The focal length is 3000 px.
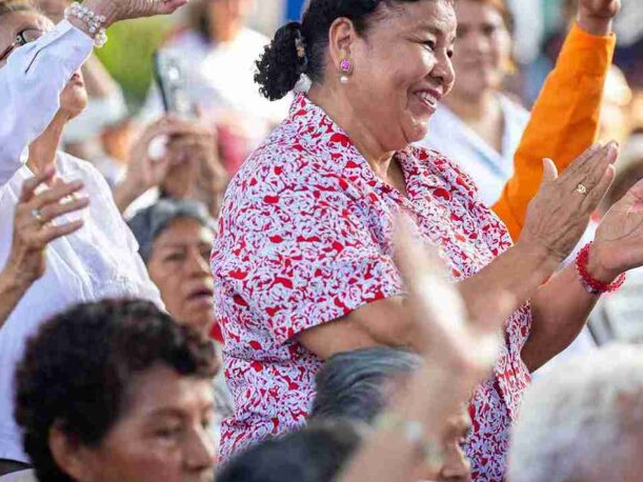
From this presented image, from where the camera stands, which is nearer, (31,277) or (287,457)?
(287,457)

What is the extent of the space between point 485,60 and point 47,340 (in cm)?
517

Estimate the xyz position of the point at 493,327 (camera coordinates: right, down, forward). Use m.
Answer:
(0.23, 0.11, 3.95)

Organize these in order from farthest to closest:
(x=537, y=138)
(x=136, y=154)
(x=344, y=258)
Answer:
(x=136, y=154)
(x=537, y=138)
(x=344, y=258)

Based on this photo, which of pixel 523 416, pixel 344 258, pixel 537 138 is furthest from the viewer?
pixel 537 138

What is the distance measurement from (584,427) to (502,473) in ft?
5.11

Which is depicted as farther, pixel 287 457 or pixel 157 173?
pixel 157 173

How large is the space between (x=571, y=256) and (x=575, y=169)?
2416 mm

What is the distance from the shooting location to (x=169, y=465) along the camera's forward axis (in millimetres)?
5028

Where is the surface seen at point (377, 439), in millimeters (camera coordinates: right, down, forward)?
(73, 259, 3926)

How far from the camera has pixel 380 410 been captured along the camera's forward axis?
5.38 m

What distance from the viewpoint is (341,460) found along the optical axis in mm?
4420

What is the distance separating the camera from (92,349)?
5.08 metres

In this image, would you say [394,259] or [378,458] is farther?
[394,259]

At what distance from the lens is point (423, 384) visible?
3921 mm

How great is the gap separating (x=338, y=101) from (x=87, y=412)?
1.86m

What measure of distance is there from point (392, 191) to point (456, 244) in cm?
19

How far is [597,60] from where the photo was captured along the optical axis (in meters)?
7.89

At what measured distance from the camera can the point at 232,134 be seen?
50.8 ft

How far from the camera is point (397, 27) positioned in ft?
21.9

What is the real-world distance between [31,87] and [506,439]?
132 centimetres

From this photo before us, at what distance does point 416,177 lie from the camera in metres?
6.95

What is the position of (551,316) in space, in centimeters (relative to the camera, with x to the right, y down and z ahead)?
(54, 18, 706)
